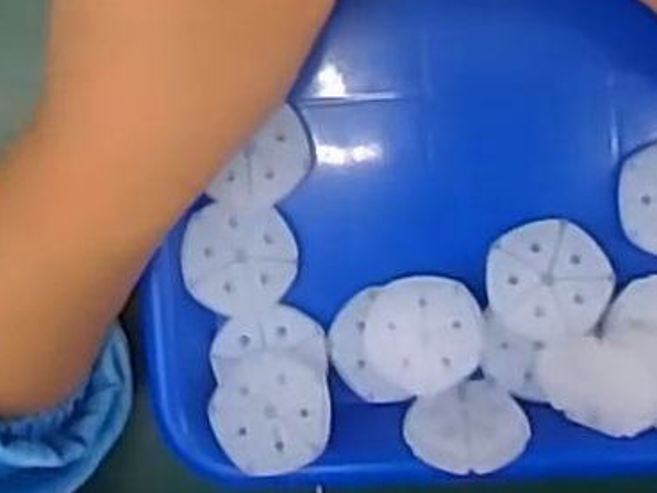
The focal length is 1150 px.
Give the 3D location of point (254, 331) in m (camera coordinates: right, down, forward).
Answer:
(-0.025, 0.028, 0.390)

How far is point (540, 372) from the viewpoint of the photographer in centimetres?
38.0

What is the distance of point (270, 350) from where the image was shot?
1.262 ft

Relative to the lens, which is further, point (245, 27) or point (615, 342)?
point (615, 342)

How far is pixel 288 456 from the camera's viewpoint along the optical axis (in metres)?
0.375

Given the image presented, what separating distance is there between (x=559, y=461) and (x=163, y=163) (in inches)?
6.25

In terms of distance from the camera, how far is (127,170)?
0.305 metres

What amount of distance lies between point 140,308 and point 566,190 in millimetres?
146

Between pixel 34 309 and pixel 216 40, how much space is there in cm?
9.4

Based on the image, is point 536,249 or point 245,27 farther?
point 536,249

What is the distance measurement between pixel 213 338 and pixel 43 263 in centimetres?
9.0

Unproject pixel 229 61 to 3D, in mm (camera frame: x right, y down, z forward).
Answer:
(-26, -48, 295)

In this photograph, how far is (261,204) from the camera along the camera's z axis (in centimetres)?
37.9

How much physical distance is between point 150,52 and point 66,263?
0.067m

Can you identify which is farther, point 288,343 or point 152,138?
point 288,343

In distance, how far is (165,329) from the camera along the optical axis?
0.374 meters

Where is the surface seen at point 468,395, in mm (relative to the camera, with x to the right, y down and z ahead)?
(45, 48, 388)

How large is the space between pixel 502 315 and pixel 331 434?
68mm

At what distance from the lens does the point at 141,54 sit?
0.944ft

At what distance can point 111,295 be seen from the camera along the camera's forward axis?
344 mm

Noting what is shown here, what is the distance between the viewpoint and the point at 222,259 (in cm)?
37.6
